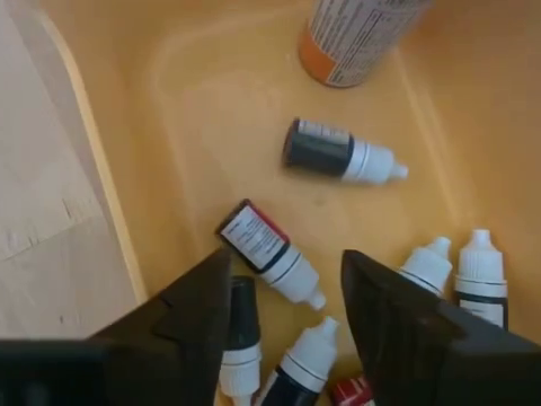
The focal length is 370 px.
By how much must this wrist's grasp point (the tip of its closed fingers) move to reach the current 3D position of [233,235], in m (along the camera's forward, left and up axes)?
(0.025, 0.020, 0.007)

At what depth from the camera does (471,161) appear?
0.154 meters

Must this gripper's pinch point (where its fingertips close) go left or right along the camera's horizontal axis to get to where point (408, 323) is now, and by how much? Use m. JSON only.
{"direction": "right", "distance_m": 0.019}

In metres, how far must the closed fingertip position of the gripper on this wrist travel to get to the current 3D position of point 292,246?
0.031

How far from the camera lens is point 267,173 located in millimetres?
153

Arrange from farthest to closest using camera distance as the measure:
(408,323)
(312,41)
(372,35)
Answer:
1. (312,41)
2. (372,35)
3. (408,323)

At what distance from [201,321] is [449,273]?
0.127 meters

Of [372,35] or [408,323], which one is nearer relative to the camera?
[408,323]

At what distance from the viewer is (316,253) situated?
0.152 metres

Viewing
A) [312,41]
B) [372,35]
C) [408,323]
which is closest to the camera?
[408,323]

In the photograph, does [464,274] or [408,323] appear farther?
[464,274]

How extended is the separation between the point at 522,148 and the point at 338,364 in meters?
0.108

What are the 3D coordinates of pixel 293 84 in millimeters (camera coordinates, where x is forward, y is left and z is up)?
(157, -10, 51)

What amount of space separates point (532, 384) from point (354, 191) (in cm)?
11.7

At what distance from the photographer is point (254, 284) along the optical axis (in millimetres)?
143

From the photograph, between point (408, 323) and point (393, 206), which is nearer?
point (408, 323)

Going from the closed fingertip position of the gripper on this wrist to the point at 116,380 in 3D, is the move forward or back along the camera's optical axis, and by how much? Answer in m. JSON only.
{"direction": "back", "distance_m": 0.075}

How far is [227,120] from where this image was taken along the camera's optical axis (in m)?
0.154

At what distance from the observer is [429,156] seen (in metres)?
0.159

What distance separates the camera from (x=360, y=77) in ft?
0.491

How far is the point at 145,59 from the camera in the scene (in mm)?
149

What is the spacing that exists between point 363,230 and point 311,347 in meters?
0.051

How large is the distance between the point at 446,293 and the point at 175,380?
0.136 metres

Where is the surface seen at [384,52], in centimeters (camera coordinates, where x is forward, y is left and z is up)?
(13.3, -4.1, 5.4)

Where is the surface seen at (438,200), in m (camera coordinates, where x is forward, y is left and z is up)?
(0.157, -0.071, 0.001)

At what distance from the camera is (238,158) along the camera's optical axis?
15.3cm

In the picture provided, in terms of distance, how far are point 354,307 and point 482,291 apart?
0.079 meters
